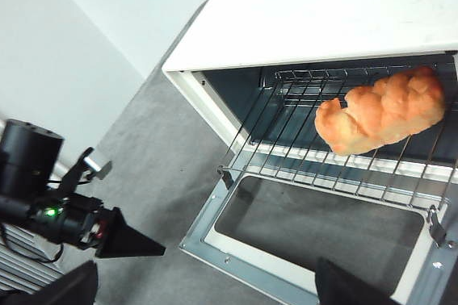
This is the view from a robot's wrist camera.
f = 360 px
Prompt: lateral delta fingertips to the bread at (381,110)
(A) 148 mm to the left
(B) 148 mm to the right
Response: B

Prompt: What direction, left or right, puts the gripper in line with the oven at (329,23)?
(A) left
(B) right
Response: B

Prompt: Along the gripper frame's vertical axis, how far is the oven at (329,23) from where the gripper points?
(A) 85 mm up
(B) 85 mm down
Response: A

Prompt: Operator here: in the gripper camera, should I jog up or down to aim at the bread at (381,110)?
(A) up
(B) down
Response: A

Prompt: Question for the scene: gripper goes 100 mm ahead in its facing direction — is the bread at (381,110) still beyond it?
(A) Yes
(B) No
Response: A

